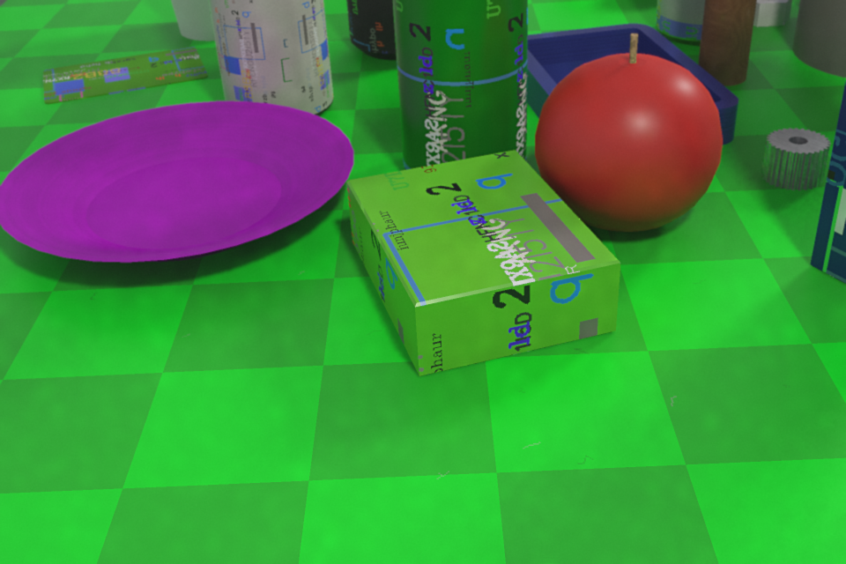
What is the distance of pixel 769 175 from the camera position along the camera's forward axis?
0.40 metres

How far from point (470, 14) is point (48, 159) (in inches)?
7.53

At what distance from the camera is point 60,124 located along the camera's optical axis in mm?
492

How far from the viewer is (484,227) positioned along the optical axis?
32.8 cm

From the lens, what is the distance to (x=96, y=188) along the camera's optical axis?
1.372 ft

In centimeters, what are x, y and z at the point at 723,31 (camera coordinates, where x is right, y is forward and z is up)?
(14.6, 47.7, 12.1)

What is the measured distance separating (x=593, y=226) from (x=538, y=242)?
0.225ft

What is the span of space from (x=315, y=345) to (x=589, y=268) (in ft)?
0.30

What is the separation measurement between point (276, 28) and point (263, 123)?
43 millimetres

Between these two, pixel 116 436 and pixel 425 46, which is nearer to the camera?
pixel 116 436

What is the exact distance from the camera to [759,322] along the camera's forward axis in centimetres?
32.3

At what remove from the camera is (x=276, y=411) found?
29.7 cm

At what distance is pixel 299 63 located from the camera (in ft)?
1.50

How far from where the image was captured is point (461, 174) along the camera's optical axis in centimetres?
36.2

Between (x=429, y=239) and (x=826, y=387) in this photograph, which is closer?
(x=826, y=387)

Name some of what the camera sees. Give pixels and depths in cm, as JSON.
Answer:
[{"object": "gear", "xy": [795, 159], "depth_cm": 39.1}, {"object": "card", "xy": [122, 75], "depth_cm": 54.4}]

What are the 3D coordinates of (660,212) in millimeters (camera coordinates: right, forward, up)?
(84, 350, 25)

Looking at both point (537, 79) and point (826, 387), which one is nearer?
point (826, 387)
